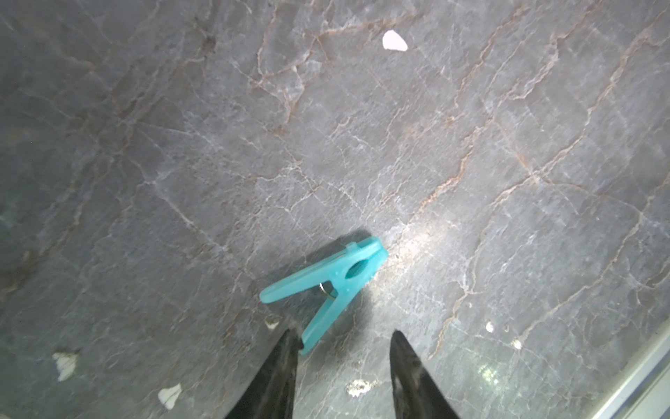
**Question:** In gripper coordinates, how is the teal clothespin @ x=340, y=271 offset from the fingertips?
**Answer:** 0.0cm right; 2.0cm up; 1.5cm forward.

